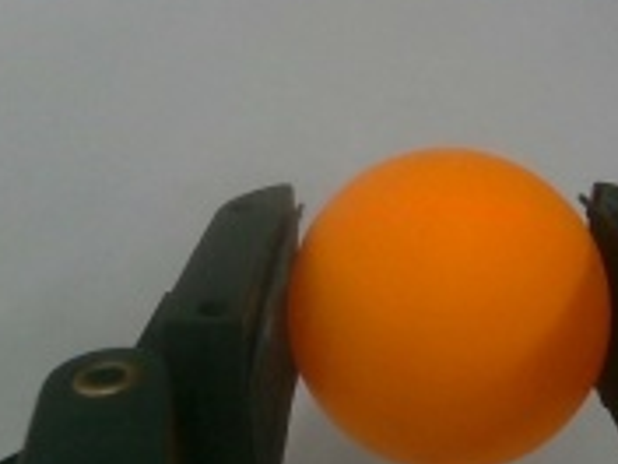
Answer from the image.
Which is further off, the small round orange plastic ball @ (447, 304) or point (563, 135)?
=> point (563, 135)
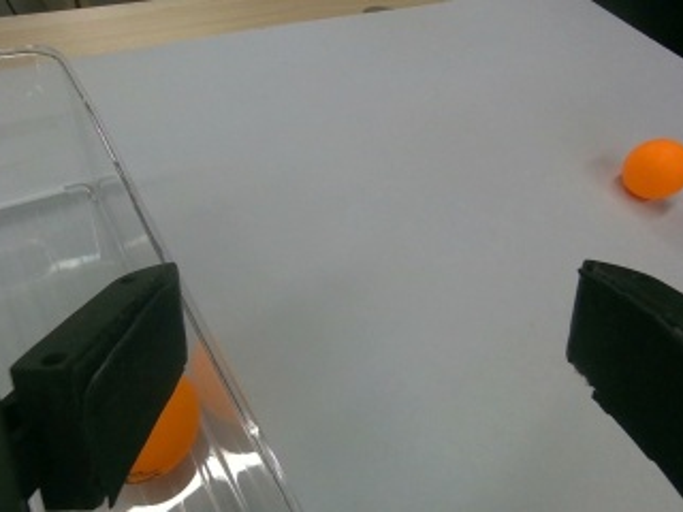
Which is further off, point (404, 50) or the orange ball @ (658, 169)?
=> point (404, 50)
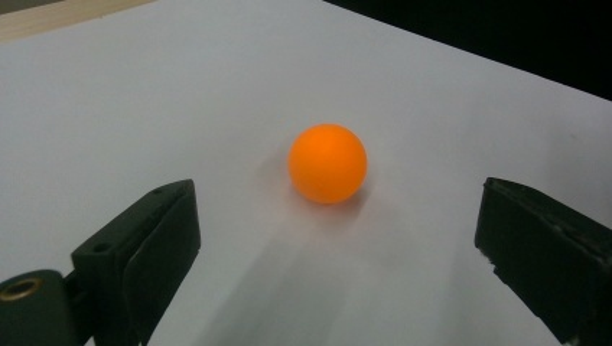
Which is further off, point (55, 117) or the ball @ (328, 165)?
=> point (55, 117)
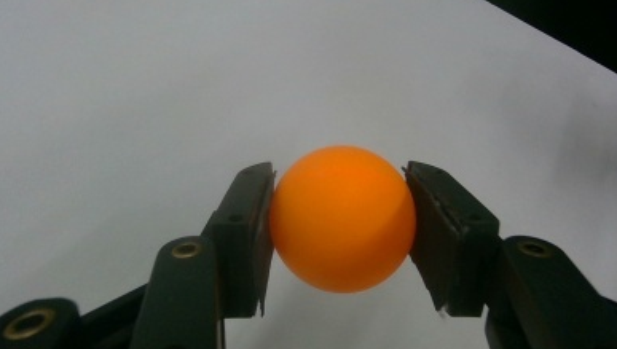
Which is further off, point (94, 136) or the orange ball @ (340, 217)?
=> point (94, 136)
